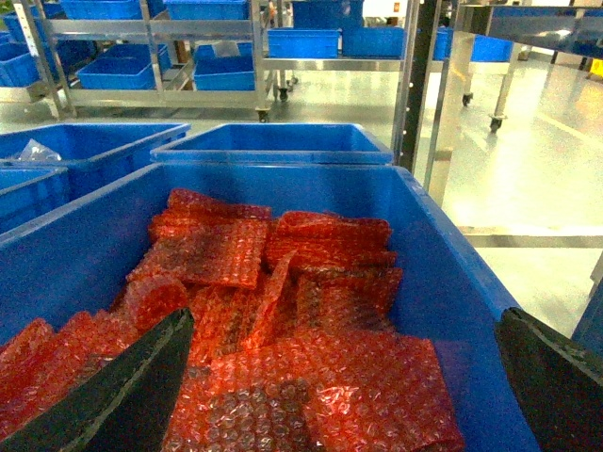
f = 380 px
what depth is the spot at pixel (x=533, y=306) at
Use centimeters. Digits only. 93.3
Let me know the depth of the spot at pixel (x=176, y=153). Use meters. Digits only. 0.529
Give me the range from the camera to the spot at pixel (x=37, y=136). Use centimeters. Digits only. 86.9
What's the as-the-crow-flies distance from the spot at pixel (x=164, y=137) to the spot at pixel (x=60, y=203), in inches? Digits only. 13.8
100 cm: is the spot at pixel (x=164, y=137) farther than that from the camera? no
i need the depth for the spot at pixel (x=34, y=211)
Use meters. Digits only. 0.443
